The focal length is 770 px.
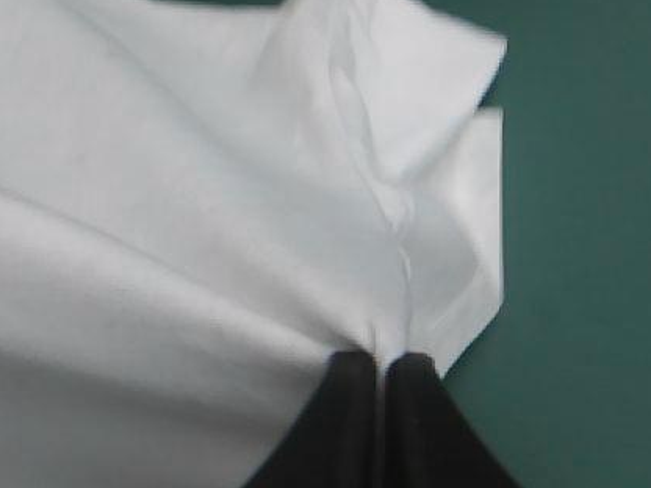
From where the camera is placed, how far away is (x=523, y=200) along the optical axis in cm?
32.4

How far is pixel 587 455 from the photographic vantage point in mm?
299

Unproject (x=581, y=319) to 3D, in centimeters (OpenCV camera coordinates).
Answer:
(10.4, 3.1, 31.1)

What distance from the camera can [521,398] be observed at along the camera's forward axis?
30.7 cm

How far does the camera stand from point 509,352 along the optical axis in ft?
1.021

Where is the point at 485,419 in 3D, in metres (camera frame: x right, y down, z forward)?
(0.063, 0.069, 0.306)

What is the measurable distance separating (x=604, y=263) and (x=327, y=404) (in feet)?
0.799

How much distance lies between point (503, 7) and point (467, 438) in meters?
0.292

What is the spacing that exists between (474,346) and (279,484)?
0.786 feet

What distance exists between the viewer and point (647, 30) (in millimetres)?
334

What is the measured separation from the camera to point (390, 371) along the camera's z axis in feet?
0.366

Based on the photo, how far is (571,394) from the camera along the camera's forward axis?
0.305 metres

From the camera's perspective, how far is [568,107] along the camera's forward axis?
1.086 ft

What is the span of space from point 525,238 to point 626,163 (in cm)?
5.5

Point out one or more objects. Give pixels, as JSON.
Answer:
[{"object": "T-shirt", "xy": [105, 257]}]
